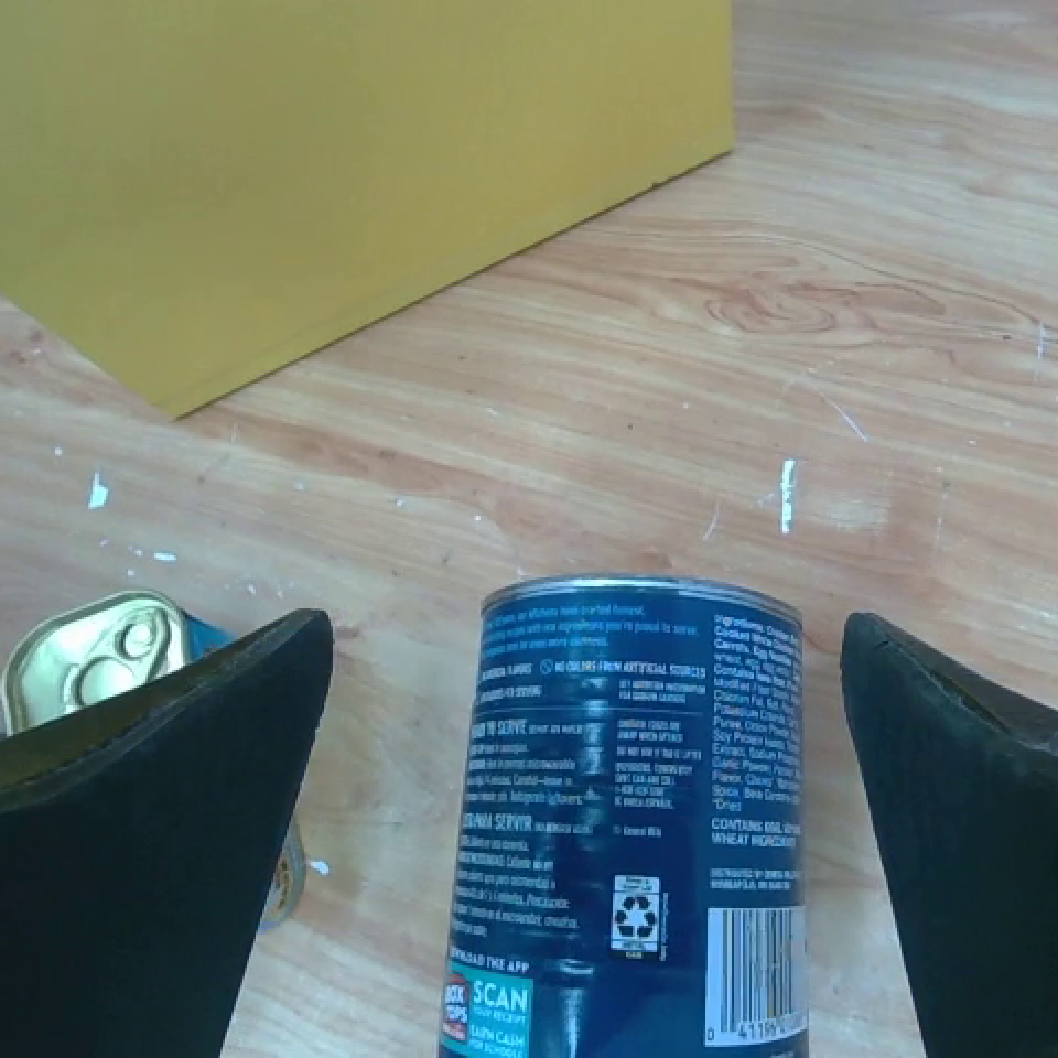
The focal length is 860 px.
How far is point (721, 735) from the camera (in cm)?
17.4
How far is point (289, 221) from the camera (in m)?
0.268
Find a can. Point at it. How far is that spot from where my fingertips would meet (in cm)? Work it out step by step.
Where the fingertips would meet: at (582, 636), depth ≈ 14.9 cm
Can: at (629, 920), depth ≈ 15.9 cm
Forward = object depth - fingertip depth = 15.9 - 14.9 = 1.0 cm
Right of the fingertips ≈ 0.8 cm
Down from the fingertips ≈ 5.4 cm
Total distance = sqrt(forward^2 + right^2 + down^2) = sqrt(1.0^2 + 0.8^2 + 5.4^2) = 5.5 cm
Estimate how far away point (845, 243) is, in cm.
31.4
